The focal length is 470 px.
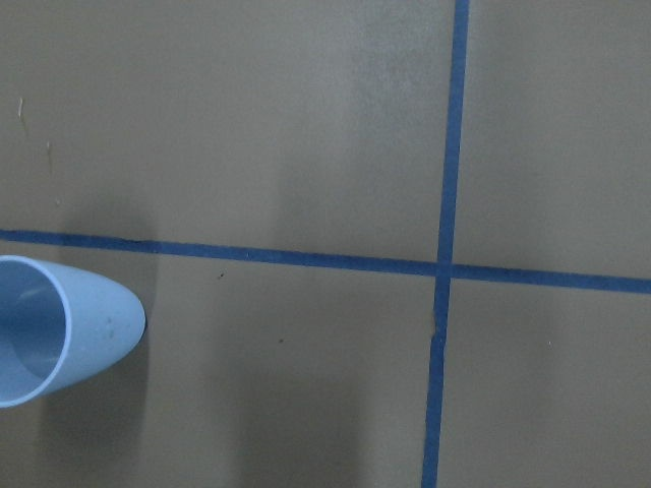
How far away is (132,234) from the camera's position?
1.162 feet

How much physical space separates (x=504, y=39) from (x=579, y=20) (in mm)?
54

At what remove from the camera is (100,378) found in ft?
1.132

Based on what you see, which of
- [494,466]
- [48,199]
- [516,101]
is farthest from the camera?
[48,199]

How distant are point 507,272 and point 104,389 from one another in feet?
0.986

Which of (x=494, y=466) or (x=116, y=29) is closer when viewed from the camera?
(x=494, y=466)

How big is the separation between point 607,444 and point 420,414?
12.2 cm

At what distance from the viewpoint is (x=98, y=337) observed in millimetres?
268

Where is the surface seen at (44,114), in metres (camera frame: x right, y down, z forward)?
(-0.225, -0.102, 0.373)

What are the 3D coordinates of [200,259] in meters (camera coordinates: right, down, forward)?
(-0.093, 0.013, 0.347)

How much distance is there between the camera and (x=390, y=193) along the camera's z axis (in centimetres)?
33.8

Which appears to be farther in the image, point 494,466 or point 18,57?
point 18,57

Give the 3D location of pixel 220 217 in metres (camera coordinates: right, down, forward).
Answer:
(-0.079, -0.019, 0.349)

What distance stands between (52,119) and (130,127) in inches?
2.63

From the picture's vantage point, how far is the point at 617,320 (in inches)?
12.35

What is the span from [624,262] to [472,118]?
142mm

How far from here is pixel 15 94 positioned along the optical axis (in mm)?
378

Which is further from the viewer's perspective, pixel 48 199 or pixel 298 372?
pixel 48 199

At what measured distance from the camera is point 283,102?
0.354 meters

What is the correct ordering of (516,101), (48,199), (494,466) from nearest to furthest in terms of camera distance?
(494,466) < (516,101) < (48,199)

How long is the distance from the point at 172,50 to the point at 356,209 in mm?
193

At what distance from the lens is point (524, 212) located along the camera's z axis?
327 mm

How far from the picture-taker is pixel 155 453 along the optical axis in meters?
0.335
